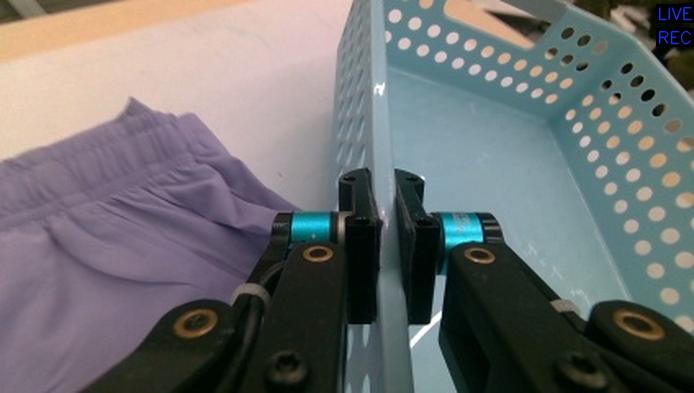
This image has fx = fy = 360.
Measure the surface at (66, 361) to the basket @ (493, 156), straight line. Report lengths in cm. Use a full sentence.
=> The basket @ (493, 156) lies at a distance from the surface at (66, 361) of about 27.5 cm.
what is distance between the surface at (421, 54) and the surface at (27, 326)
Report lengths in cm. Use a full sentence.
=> The surface at (27, 326) lies at a distance from the surface at (421, 54) of about 28.2 cm.
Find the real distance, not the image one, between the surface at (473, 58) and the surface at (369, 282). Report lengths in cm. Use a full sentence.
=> Going straight from the surface at (473, 58) to the surface at (369, 282) covers 24.9 cm.
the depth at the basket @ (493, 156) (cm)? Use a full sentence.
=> The basket @ (493, 156) lies at roughly 26.8 cm from the camera.
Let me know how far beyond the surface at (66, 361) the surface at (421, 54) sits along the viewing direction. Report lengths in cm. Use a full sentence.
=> Relative to the surface at (66, 361), the surface at (421, 54) is further back by 13.1 cm.
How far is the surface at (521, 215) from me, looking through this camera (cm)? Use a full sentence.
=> From where the picture was taken, the surface at (521, 215) is about 24.4 cm away.
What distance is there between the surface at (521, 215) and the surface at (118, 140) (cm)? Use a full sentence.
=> From the surface at (521, 215) to the surface at (118, 140) it is 25.3 cm.
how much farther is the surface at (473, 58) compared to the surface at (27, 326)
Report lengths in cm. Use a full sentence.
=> The surface at (473, 58) is farther from the camera than the surface at (27, 326) by 13.1 cm.
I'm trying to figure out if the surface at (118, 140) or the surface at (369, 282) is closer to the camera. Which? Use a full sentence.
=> The nearer to the camera, of the surface at (118, 140) and the surface at (369, 282), is the surface at (369, 282).
